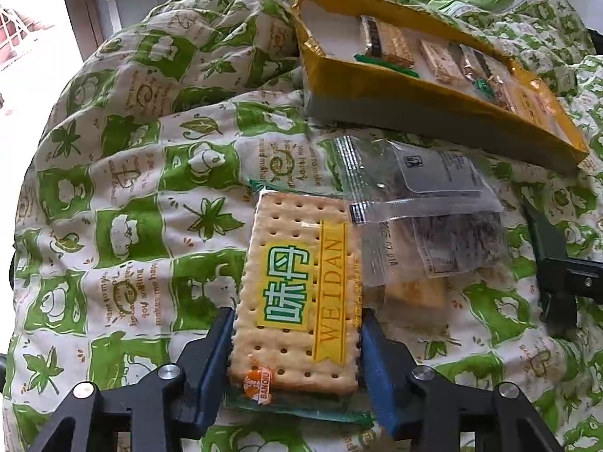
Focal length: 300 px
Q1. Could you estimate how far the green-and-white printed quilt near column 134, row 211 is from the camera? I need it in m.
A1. 0.141 m

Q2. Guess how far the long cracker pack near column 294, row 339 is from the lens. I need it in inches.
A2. 3.9 in

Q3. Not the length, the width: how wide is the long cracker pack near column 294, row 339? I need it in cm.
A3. 4.5 cm

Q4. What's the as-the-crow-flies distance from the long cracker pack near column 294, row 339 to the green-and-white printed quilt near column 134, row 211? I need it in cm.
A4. 10.6 cm

